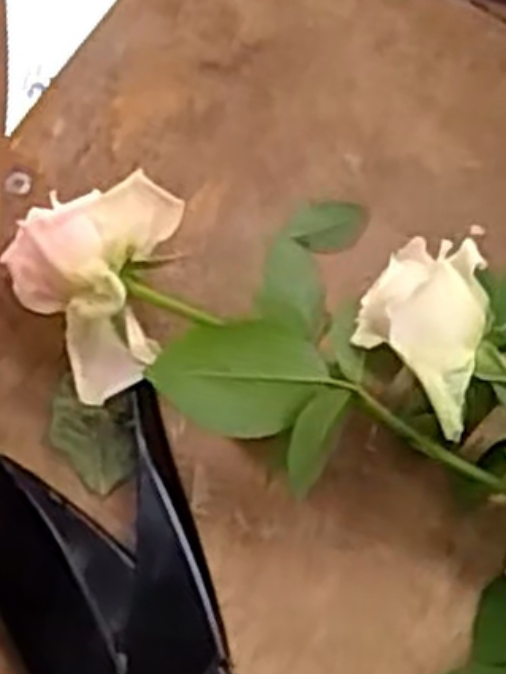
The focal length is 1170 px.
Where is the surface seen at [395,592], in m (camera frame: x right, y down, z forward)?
(0.043, 0.076, 0.352)

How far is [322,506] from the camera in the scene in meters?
0.361

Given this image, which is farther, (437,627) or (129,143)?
(129,143)

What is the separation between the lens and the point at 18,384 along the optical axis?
1.239ft

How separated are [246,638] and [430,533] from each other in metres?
0.063

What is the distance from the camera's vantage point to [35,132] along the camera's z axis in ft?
1.322

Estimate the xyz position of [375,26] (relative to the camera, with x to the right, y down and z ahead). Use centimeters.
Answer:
(4.3, -11.1, 40.9)

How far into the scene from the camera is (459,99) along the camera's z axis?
15.76 inches

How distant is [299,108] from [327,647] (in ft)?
0.585

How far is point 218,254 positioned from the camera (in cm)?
38.5

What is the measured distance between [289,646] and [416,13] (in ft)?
0.722

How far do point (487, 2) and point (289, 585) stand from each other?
0.214 meters

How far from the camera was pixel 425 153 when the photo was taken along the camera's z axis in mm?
395

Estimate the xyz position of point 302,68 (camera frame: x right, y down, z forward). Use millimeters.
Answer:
(17, -94, 404)

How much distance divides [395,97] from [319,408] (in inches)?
5.48

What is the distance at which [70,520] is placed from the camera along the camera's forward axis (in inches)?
13.52

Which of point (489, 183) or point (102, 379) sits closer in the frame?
point (102, 379)

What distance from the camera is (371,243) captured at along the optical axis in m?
0.386

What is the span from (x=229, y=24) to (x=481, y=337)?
0.170 metres

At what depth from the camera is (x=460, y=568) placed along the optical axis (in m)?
0.353

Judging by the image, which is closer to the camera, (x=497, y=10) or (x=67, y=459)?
(x=67, y=459)
